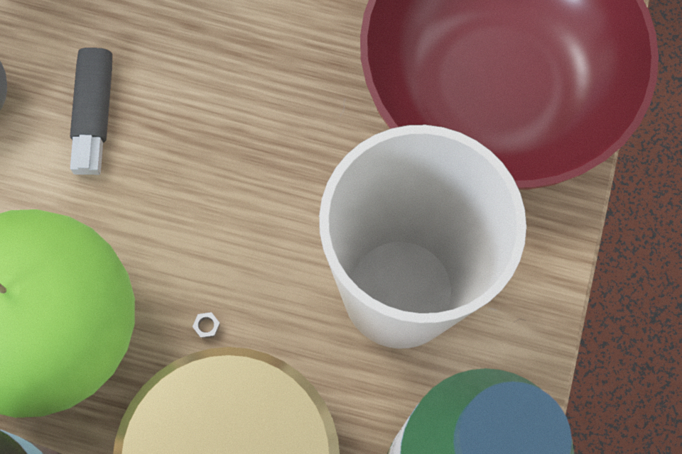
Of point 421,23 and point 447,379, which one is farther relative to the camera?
point 421,23

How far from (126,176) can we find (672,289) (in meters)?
0.858

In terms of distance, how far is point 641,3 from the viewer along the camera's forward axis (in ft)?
1.507

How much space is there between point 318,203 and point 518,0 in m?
0.131

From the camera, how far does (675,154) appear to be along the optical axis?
1.237m

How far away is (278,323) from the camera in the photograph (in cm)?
45.3

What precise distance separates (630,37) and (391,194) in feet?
0.451

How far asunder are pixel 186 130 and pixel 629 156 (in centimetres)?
85.6

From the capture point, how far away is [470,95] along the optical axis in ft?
1.576

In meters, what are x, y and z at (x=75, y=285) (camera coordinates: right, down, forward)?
(-0.095, 0.021, 0.387)

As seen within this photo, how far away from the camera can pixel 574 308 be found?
0.457 m

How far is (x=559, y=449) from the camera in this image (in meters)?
0.289

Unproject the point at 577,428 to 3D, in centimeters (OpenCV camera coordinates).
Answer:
(24.9, 21.3, 114.5)

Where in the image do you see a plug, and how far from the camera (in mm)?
(90, 109), 466 mm

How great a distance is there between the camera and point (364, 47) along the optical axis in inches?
17.74

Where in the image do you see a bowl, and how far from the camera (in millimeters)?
(516, 76), 483 millimeters

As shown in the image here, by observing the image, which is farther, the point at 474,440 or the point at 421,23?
the point at 421,23

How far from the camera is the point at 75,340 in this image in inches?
15.19

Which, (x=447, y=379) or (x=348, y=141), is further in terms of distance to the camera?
(x=348, y=141)
